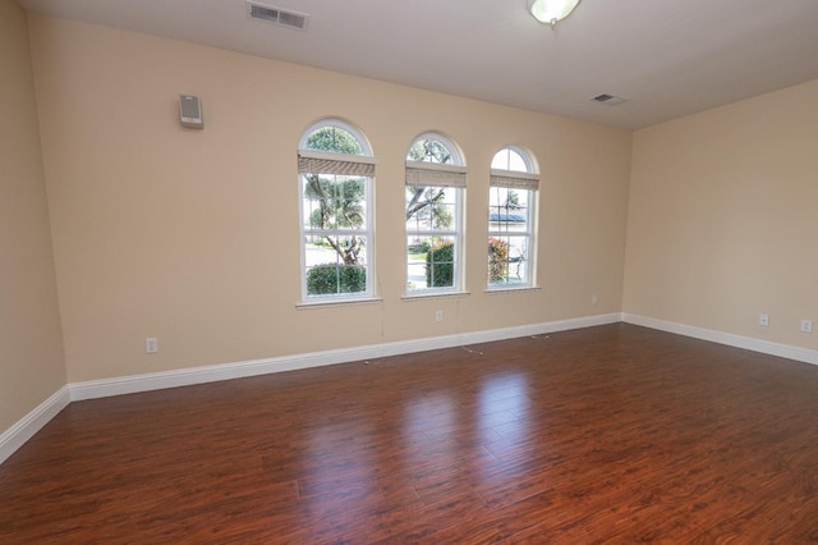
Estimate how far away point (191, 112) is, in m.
2.818
